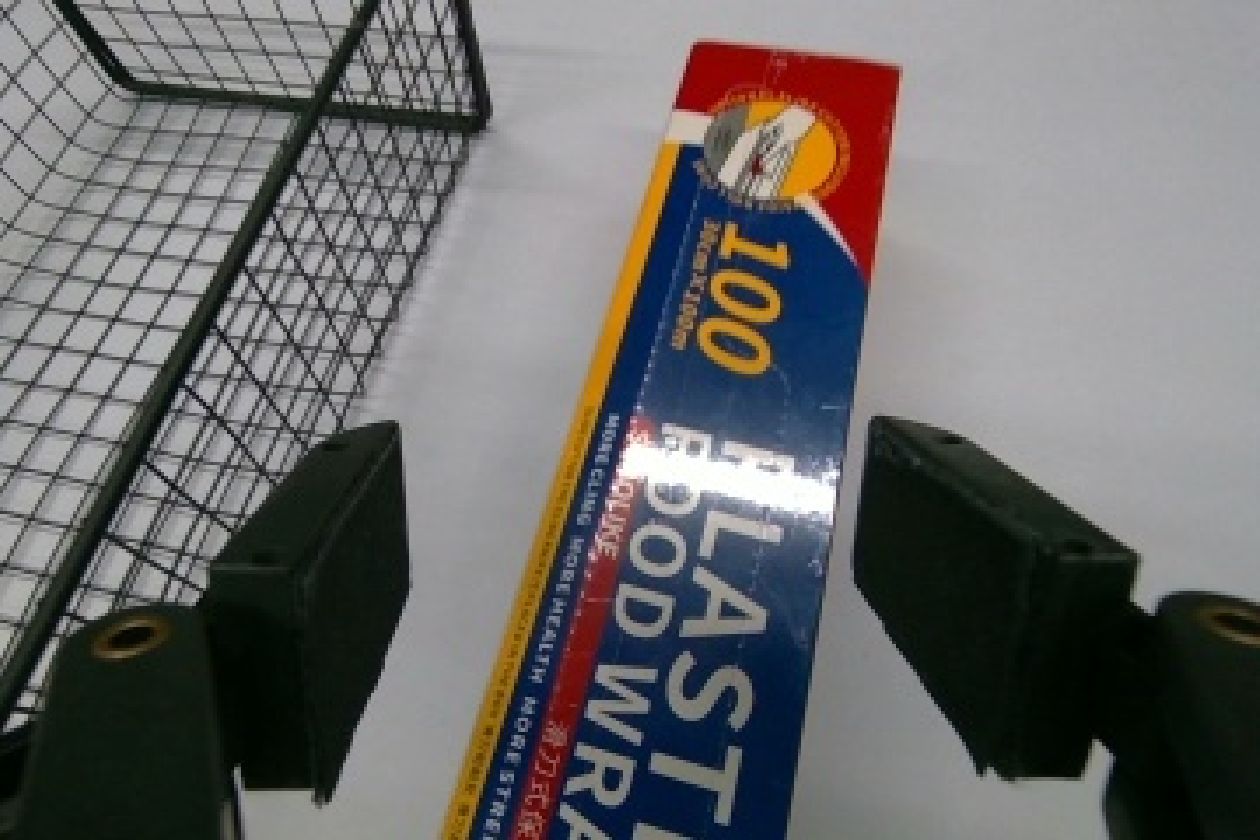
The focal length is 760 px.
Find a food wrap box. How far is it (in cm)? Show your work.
Position in the image: (715, 456)
Edges: (570, 436), (840, 478)
Size in pixels = √((840 - 570)² + (478 - 436)²) = 273 px
Actual size ≈ 5.0 cm
Depth = focal length · actual size / size in pixels = 760 · 5.0 / 273 = 13.9 cm
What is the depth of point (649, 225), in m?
0.167
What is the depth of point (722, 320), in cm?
15.4
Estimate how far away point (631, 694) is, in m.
0.124
